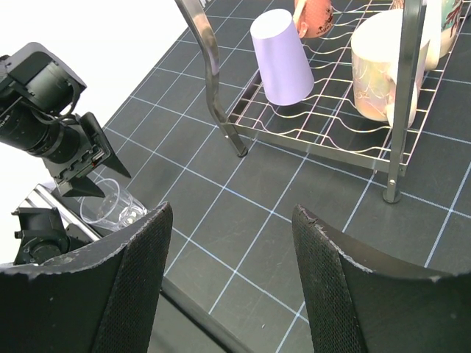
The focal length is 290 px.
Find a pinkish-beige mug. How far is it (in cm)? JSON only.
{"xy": [313, 18], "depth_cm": 51.0}
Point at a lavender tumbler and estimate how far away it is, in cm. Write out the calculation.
Pixel: (283, 64)
Endpoints: (258, 65), (303, 50)
Size in the image = √((303 − 258)² + (65 − 50)²) = 47 px
Actual size ≈ 6.9 cm
Distance from the camera = focal length × actual size / size in the image = 290 × 6.9 / 47 = 42.6 cm
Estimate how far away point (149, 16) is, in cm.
79.1
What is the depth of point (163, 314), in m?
0.441
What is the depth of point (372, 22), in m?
0.352
